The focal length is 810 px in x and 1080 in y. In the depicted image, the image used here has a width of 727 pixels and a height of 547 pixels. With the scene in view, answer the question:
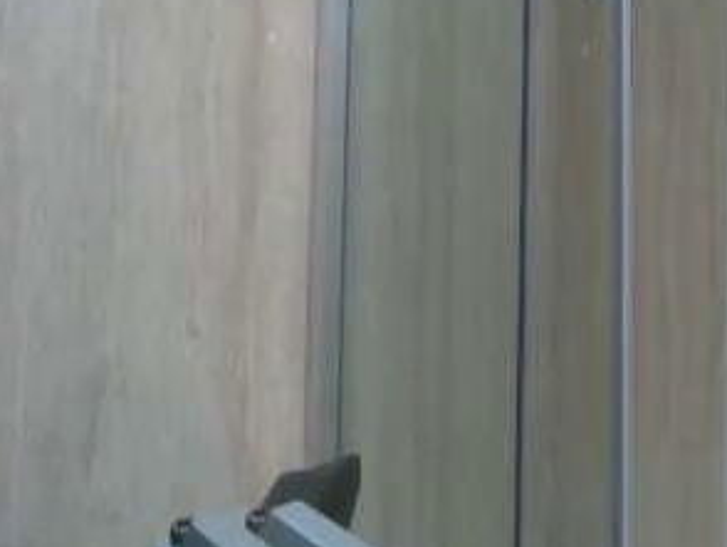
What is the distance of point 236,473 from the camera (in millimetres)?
1000

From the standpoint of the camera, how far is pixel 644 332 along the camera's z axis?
1.32m

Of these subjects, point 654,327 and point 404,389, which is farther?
point 654,327

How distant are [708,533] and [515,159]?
37.51 inches

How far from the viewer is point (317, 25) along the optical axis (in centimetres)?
104.1

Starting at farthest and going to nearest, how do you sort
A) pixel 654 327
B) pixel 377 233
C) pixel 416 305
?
pixel 654 327, pixel 377 233, pixel 416 305

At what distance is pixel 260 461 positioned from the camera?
101.2 centimetres

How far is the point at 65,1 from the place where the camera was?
0.91 metres

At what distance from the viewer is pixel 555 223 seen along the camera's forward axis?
700 mm

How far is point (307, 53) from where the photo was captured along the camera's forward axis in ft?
3.41

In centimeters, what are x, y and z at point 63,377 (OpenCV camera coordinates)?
(-30.5, 7.9, 91.8)

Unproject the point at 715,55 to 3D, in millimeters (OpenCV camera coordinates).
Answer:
(667, -310, 1420)

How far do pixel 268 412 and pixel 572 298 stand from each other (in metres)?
0.46

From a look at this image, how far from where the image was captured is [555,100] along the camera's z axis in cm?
70.2

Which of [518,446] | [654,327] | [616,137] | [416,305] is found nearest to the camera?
[616,137]

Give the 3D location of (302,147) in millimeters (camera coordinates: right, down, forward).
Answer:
(-70, -121, 1036)

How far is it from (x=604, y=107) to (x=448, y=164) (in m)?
0.21

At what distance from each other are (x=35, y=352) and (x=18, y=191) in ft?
0.41

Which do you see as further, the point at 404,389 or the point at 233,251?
the point at 233,251

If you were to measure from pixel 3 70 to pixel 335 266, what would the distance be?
1.264ft

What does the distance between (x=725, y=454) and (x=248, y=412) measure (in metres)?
0.91

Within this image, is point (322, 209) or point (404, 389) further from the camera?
point (322, 209)

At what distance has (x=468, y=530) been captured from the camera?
78.5 cm
